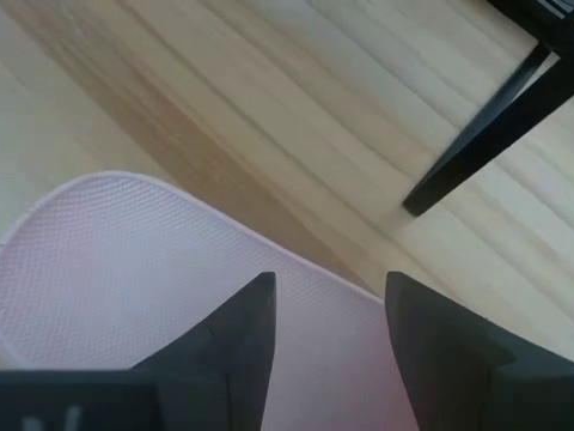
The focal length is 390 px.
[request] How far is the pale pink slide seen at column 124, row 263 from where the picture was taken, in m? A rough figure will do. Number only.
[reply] 0.13
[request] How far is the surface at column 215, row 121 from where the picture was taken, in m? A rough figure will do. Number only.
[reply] 0.20
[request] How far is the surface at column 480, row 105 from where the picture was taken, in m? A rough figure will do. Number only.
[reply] 0.24
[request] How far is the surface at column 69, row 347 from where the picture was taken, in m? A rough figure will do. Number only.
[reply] 0.12
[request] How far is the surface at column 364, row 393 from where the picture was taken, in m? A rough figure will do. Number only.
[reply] 0.13
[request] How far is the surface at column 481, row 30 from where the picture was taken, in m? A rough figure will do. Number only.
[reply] 0.28
